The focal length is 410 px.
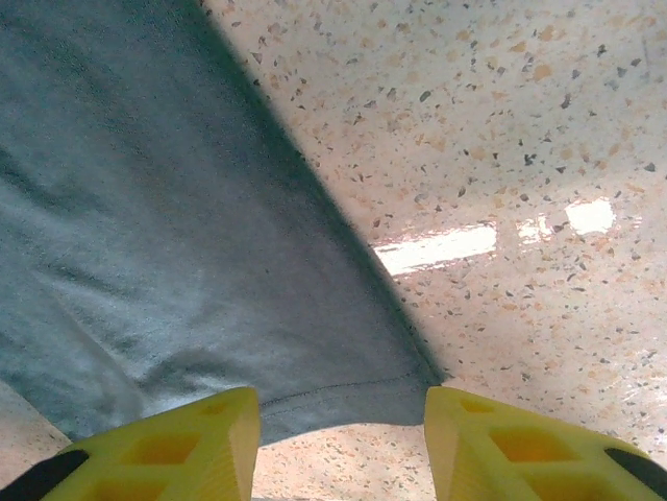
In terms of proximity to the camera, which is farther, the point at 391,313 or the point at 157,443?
the point at 391,313

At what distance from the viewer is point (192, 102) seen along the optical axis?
0.13 m

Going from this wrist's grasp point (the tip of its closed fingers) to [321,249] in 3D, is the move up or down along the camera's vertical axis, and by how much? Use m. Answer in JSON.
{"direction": "up", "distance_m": 0.036}

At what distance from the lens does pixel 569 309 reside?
0.13 m

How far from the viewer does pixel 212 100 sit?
0.13 metres

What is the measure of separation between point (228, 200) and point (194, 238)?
0.082ft

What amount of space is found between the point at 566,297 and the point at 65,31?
0.18m

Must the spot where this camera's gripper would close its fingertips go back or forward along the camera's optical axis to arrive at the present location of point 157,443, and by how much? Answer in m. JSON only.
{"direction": "back", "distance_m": 0.022}

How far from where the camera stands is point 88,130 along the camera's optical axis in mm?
146

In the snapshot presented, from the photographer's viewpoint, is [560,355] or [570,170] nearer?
[570,170]

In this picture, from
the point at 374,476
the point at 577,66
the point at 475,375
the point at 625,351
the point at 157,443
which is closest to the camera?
the point at 157,443

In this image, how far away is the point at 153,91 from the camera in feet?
0.43

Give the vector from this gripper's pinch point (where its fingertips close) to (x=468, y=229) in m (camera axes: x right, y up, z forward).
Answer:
(0.041, 0.043, 0.036)

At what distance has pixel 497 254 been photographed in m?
0.13

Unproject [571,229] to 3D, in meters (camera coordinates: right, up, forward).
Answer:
(0.071, 0.008, 0.121)

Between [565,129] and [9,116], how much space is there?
0.19 m

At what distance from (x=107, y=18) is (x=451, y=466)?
152mm

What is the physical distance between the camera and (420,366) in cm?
16.2

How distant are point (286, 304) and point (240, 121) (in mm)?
71

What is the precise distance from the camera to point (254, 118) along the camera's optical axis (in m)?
0.13

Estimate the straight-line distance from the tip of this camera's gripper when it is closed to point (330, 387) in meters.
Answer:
0.09

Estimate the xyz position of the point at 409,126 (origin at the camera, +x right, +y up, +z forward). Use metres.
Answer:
(0.022, 0.037, 0.119)

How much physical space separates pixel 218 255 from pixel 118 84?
6.7cm

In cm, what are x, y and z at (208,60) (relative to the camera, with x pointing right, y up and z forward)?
(-3.8, 5.9, 12.3)

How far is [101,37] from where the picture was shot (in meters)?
0.13

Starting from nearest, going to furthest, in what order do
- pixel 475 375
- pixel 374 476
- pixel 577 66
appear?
pixel 577 66
pixel 475 375
pixel 374 476

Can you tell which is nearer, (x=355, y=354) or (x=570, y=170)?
(x=570, y=170)
